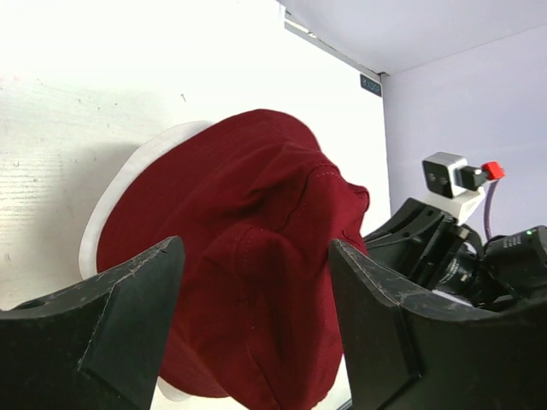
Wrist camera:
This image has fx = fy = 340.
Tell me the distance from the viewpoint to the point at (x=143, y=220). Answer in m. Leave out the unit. 0.226
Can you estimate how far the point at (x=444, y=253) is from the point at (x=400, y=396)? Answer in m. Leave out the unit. 0.299
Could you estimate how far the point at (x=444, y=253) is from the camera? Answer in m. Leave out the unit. 0.334
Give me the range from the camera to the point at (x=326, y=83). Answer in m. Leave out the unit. 0.675
